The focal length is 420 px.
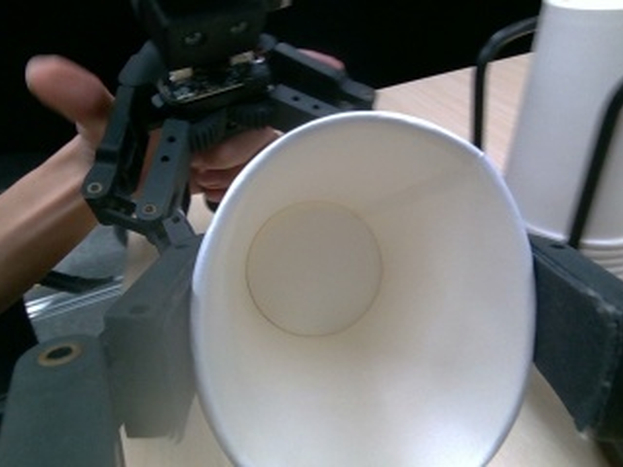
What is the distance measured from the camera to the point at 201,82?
188 millimetres

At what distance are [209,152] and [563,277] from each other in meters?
0.173

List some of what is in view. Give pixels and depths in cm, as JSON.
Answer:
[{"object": "cup", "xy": [363, 292], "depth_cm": 13.9}]

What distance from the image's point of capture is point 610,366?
6.6 centimetres

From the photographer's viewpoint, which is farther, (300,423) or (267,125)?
(267,125)

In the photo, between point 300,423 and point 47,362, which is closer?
point 47,362

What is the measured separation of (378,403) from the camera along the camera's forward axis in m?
0.097

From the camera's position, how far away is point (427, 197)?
0.097 metres

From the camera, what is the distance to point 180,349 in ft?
0.235

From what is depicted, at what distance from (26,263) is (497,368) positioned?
0.979 ft

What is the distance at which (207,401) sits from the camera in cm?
7.3

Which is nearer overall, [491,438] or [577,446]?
[491,438]

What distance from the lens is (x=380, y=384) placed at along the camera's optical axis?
10.5 cm

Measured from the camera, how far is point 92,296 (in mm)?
1217

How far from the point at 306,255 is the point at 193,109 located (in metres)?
0.095

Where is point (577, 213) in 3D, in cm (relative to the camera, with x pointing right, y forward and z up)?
(10.3, 16.0, 0.8)

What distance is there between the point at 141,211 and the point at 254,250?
54 mm

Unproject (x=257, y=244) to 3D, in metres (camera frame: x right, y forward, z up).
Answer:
(-0.016, 0.132, -0.003)
